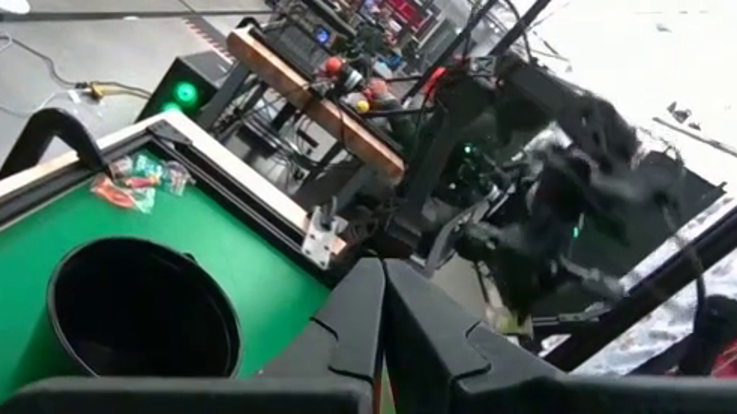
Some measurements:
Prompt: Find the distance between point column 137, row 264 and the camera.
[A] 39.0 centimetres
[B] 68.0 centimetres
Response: [A]

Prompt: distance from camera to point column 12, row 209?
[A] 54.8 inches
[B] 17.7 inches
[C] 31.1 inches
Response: [B]

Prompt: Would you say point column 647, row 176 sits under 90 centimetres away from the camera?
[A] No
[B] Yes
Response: [B]

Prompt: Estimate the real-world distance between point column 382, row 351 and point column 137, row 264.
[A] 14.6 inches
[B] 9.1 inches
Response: [A]

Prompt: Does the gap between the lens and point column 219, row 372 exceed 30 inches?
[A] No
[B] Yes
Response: [A]

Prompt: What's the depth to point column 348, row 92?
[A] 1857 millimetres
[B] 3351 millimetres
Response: [A]

